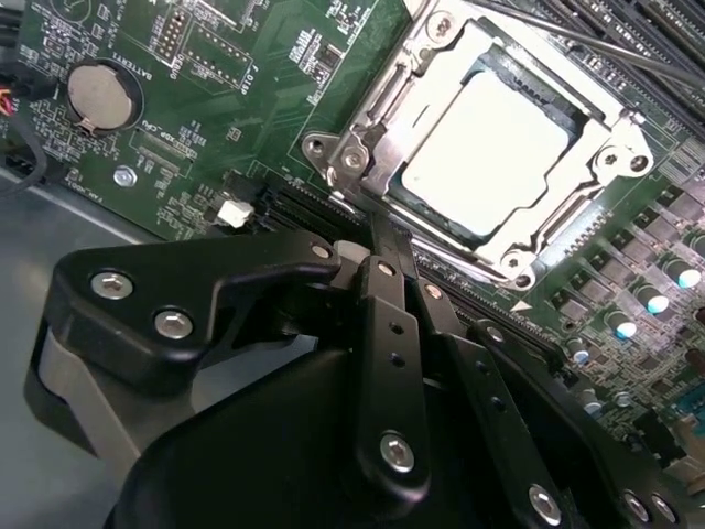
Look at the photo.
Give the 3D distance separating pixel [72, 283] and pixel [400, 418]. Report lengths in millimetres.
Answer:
58
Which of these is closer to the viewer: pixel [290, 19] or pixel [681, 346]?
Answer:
pixel [290, 19]
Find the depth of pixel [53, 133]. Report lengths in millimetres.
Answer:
151
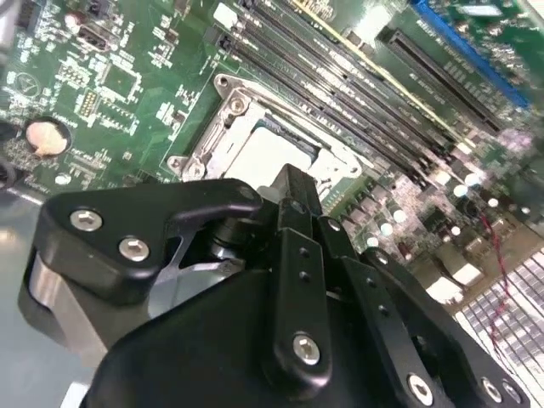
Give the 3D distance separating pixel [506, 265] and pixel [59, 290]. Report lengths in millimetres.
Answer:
252
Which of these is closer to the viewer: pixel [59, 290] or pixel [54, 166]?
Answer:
pixel [59, 290]
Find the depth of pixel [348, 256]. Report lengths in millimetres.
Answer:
113
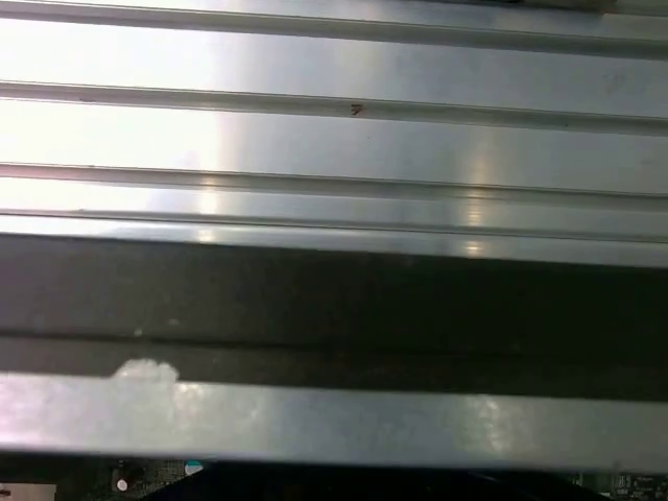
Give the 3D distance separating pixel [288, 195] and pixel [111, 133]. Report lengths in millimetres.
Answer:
96
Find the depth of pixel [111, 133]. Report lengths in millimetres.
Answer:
210
